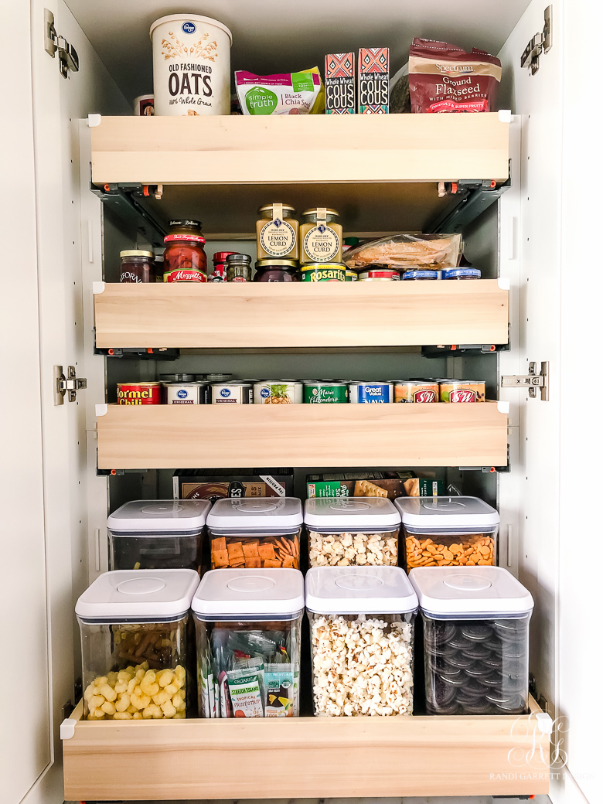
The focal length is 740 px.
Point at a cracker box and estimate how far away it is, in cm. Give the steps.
Location: (373, 485)
Edges: (305, 485), (442, 485)
Size in pixels = 442 - 305 = 137 px
Real size ~ 23.2 cm
Distance = focal length * real size / size in pixels = 740 * 23.2 / 137 = 125.3 cm
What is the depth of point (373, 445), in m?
1.09
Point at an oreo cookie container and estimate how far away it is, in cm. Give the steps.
Location: (475, 640)
Edges: (463, 567), (485, 714)
Size in pixels = sqrt((485 - 463)**2 + (714 - 567)**2) = 149 px
Real size ~ 19.8 cm
Distance = focal length * real size / size in pixels = 740 * 19.8 / 149 = 98.3 cm
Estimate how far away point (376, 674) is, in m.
0.98
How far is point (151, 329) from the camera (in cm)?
108.2
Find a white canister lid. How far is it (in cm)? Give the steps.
Location: (138, 595)
Edges: (76, 604), (198, 585)
Size in pixels = sqrt((198 - 76)**2 + (604 - 585)**2) = 123 px
Real size ~ 16.8 cm
Distance = focal length * real size / size in pixels = 740 * 16.8 / 123 = 101.1 cm
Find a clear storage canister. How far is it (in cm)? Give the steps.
Location: (137, 645)
Edges: (128, 719), (144, 570)
Size in pixels = sqrt((144 - 128)**2 + (719 - 570)**2) = 150 px
Real size ~ 20.1 cm
Distance = focal length * real size / size in pixels = 740 * 20.1 / 150 = 99.2 cm
